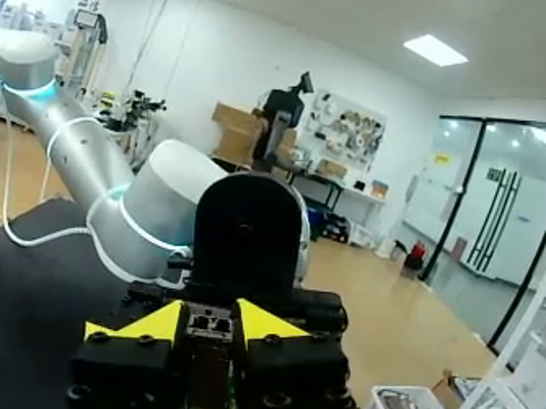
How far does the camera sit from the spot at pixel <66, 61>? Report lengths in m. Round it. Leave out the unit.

3.39

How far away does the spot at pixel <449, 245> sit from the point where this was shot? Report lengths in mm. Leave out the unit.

3931

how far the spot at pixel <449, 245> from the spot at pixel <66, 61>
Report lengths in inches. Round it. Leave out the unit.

208

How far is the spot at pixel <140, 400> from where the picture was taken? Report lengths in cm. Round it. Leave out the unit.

7

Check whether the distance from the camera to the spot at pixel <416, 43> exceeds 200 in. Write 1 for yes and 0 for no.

0

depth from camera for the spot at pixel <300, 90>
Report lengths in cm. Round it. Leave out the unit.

264

